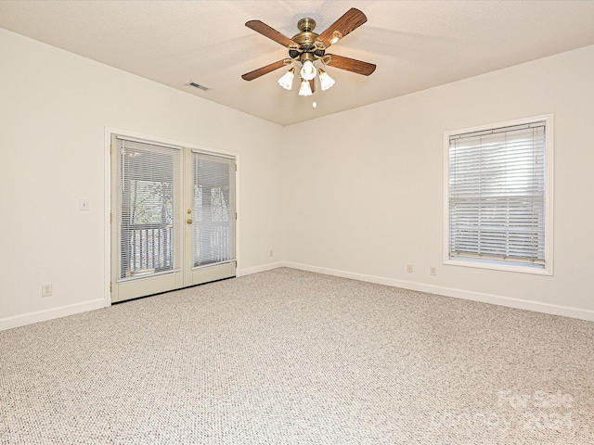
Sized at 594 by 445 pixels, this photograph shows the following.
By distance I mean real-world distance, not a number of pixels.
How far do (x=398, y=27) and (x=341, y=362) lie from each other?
2.72 m

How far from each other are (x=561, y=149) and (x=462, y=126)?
0.98m

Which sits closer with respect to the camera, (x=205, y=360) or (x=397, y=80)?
(x=205, y=360)

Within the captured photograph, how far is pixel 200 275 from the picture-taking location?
429 cm

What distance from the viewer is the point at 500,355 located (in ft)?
7.26

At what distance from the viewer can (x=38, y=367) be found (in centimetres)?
202

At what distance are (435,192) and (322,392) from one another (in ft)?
9.74

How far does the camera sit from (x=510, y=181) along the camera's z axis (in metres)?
3.38

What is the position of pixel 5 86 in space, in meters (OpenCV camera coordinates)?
(-2.56, -1.19, 2.67)

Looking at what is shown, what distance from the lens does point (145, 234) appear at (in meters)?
3.66

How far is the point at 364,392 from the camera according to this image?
1764mm

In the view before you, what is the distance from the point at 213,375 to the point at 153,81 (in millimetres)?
3430

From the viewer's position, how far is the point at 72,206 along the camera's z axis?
3.08 m

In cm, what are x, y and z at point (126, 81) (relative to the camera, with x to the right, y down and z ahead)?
(-193, -161, 346)

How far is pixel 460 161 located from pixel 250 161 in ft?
9.97

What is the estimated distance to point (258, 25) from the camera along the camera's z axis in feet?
6.76

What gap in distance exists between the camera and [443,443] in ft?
4.50

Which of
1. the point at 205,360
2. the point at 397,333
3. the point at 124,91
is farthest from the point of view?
the point at 124,91

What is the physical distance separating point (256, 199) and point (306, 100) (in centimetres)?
176

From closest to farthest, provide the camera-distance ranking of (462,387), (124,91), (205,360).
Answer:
(462,387) → (205,360) → (124,91)

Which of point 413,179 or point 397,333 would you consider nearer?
point 397,333

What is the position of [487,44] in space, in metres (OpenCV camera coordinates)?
(1.78, -1.66, 2.84)

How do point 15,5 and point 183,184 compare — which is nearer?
point 15,5
